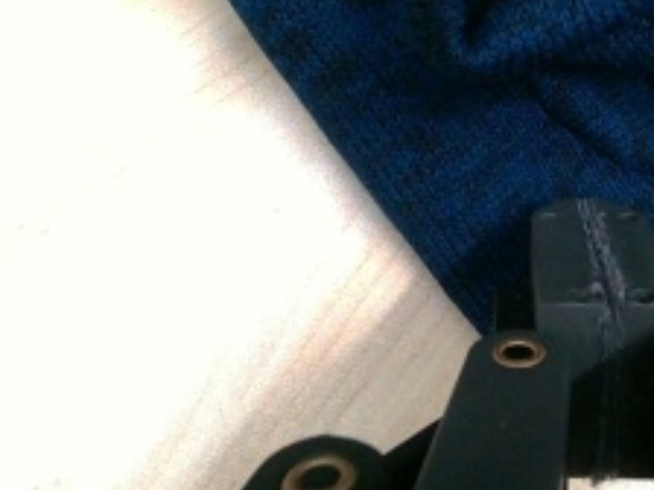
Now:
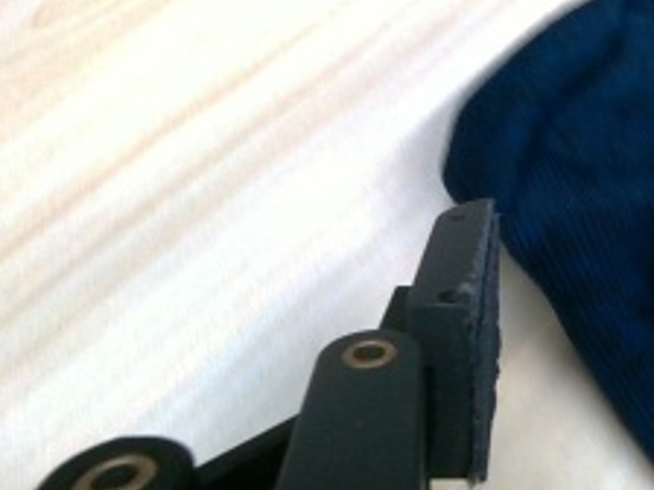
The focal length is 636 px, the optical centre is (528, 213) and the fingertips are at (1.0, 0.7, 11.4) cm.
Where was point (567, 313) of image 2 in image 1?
[249, 4]
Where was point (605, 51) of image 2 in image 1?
out of view
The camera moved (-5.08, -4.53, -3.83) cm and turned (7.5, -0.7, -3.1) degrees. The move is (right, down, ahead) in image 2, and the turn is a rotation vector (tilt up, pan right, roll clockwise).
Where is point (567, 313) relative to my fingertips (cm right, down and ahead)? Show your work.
In image 1: (249, 4)
Lens distortion: small
Without the rotation = (249, 4) rotated by (-7.5, 0.7, 3.1) degrees = (277, 80)
Shift in x = 277 - 567 = -290 px
Pixels from centre = 277 - 528 = -251 px
Depth = (focal length * move right - pixels from centre * move ahead) / shift = (636 * (-5.08) - (-251) * (-3.83)) / (-290) = (-3230.88 - 961.33) / (-290) = -4192.21 / (-290) = 14.5 cm
Right of the camera = (x - centre x) * depth / focal length = (567 - 528) * 14.5 / 636 = 0.9 cm
Down from the camera = (y - centre y) * depth / focal length = (313 - 213) * 14.5 / 636 = 2.3 cm
From the fingertips = (right, down, depth) - fingertips = (0.9, 2.3, 14.5) - (1.0, 0.7, 11.4) = (-0.1, 1.6, 3.1) cm
Would the fingertips close on that exact spot? no
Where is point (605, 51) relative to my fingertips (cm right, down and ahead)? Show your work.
In image 1: out of view, so can't triangulate
Depth ~ 16.6 cm
Right of the camera = (x - centre x) * depth / focal length = (605 - 528) * 16.6 / 636 = 2.0 cm
Down from the camera = (y - centre y) * depth / focal length = (51 - 213) * 16.6 / 636 = -4.2 cm
From the fingertips = (right, down, depth) - fingertips = (2.0, -4.2, 16.6) - (1.0, 0.7, 11.4) = (1.0, -4.9, 5.2) cm
Would the fingertips close on that exact spot? no
